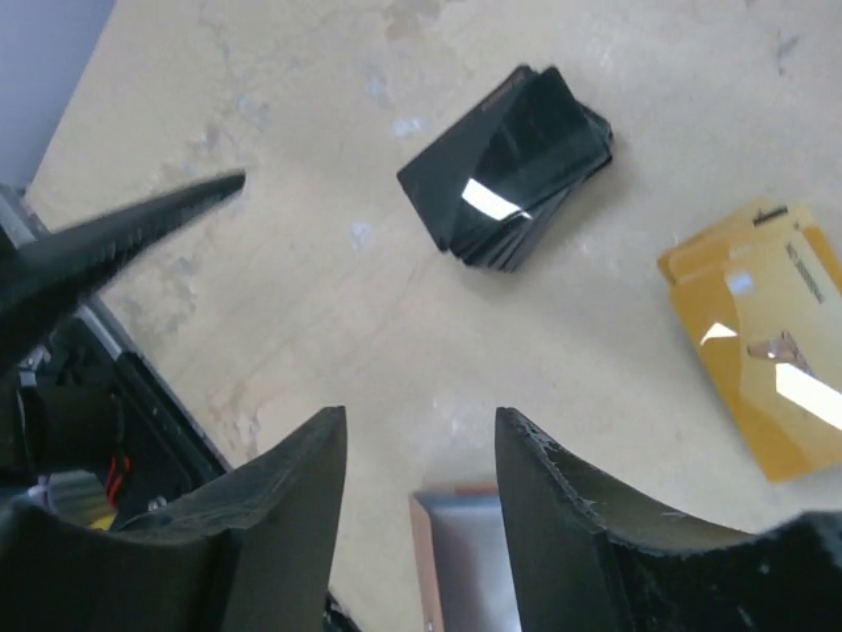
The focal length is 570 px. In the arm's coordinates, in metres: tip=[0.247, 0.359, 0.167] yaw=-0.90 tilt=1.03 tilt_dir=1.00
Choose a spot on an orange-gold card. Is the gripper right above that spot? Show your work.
Orange-gold card: at (766, 302)
Spot straight below the gripper: (567, 412)
Offset right in the image ≈ 0.088 m
Offset up in the image ≈ 0.044 m
Image right, in the arm's axes = (cos(yaw), sin(yaw)) = (cos(-0.90), sin(-0.90)) = (0.622, -0.783)
Image up, in the arm's axes = (-sin(yaw), cos(yaw)) = (0.783, 0.622)
Move = offset right × image right + offset up × image up = 0.088 × (0.622, -0.783) + 0.044 × (0.783, 0.622) = (0.089, -0.042) m
Goal = tip + move = (0.247, 0.359) + (0.089, -0.042) = (0.336, 0.317) m
Distance to move = √(0.089² + (-0.042)²) = 0.098 m
Lined up (within 0.02 m)? 0.098 ≥ 0.02, so no
